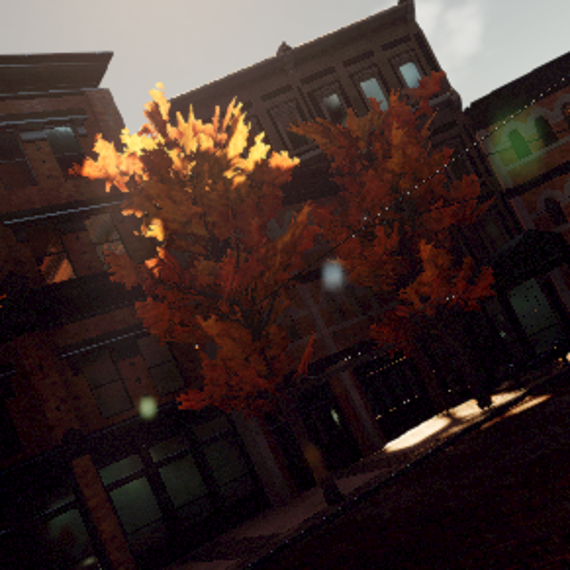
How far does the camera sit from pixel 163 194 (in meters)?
14.1

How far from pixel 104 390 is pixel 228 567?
20.4ft

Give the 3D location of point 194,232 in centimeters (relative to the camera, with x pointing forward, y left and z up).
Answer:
(1473, 216, 118)

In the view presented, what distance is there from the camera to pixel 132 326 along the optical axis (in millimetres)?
17400

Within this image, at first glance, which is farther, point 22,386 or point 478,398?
point 478,398

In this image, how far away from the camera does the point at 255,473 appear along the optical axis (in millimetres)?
17755

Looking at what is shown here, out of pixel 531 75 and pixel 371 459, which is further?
pixel 531 75

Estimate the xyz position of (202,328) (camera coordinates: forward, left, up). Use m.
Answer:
(14.78, 2.01, -1.07)

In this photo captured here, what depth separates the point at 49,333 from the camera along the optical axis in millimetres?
16203

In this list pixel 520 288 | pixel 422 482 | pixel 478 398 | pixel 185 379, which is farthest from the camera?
pixel 520 288

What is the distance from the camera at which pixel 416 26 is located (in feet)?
83.4

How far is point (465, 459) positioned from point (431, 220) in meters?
7.83

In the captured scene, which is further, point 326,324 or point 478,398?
point 326,324

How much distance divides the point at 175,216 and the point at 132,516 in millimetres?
7714

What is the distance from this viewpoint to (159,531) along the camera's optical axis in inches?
618

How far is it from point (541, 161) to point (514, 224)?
95.9 inches

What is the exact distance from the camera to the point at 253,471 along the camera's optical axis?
17.8m

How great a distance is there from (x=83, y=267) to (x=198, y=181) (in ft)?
18.1

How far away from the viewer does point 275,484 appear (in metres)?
17.3

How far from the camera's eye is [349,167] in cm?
2047

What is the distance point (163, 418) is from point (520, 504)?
394 inches

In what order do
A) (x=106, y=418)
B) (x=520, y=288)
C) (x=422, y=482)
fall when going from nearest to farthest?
1. (x=422, y=482)
2. (x=106, y=418)
3. (x=520, y=288)

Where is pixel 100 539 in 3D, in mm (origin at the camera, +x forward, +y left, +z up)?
(14597, 4580, -6325)
